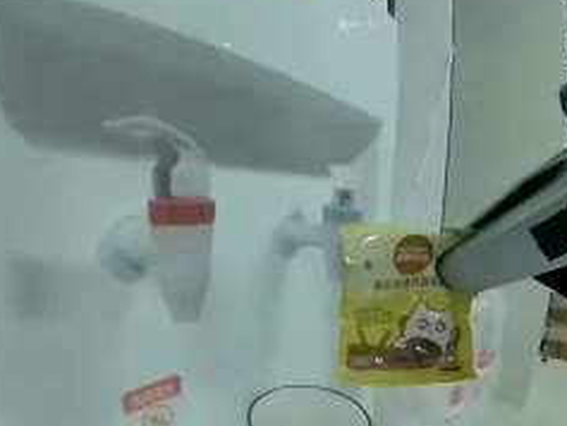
> would the yellow sachet be more than 13 centimetres across
No.
> Checking: how far is the yellow sachet from my camera right now? Roughly is fine.
21 centimetres.
